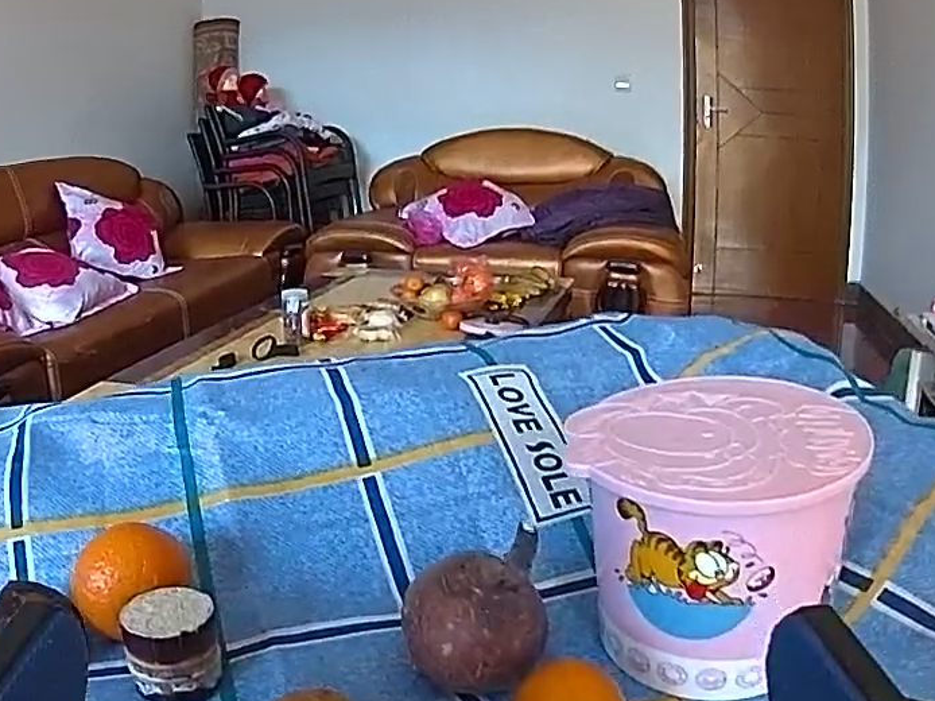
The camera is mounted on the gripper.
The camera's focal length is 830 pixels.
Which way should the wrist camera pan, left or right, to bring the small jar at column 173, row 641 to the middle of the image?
left
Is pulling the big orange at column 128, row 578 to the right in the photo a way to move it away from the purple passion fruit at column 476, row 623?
no
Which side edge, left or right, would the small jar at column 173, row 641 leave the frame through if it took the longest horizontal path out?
right
